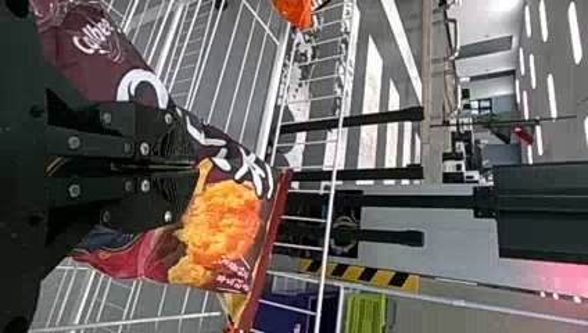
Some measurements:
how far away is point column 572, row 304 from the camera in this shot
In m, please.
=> ~1.4 meters
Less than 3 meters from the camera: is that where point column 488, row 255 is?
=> yes
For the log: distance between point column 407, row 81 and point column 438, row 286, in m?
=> ~4.3 meters
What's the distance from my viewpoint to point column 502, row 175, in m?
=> ~1.1 meters
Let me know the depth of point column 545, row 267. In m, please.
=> ~1.5 meters
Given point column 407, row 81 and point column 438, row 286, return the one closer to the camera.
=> point column 438, row 286
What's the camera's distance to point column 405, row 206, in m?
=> ~1.2 meters
